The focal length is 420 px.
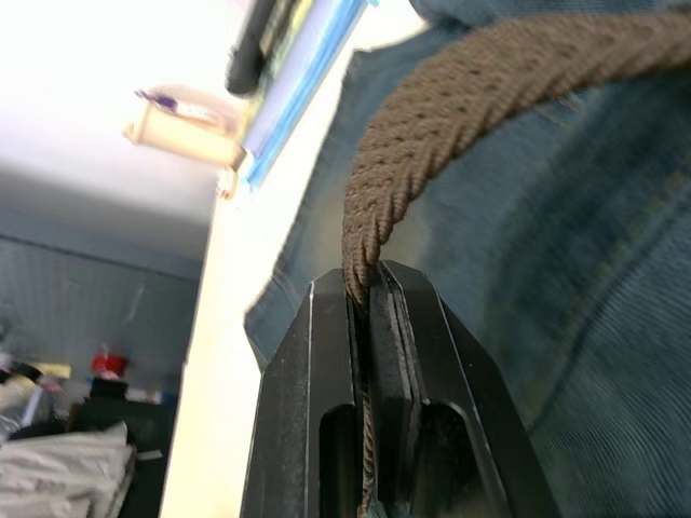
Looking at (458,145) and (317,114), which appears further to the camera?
(317,114)

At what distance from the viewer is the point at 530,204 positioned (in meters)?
0.145

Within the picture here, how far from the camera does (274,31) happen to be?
0.504 meters

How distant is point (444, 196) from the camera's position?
0.189m

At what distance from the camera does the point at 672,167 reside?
108mm

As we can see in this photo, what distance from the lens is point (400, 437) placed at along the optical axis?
60 millimetres

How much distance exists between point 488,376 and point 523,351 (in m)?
0.083

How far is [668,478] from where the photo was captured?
0.094 m

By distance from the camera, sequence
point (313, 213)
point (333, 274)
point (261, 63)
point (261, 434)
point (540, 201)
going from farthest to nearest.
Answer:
point (261, 63) → point (313, 213) → point (540, 201) → point (333, 274) → point (261, 434)

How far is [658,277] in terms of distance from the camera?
106mm

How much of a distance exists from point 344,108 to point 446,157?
0.967 ft

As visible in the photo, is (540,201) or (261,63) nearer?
(540,201)

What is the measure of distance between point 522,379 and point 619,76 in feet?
0.325

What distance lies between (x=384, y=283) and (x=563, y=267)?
3.10 inches

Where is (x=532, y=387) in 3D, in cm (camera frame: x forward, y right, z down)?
(12.9, 5.8, 4.1)

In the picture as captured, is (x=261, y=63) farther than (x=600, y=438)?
Yes

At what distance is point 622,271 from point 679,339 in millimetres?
22

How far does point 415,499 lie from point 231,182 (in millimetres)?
708

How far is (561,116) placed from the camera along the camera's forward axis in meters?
0.140

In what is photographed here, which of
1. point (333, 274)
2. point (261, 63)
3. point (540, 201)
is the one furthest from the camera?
point (261, 63)

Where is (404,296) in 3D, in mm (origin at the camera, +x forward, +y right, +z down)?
(73, 10, 7)

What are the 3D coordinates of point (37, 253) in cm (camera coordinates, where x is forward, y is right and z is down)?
(86.1, -63.0, -0.7)

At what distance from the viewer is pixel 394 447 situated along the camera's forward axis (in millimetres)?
61
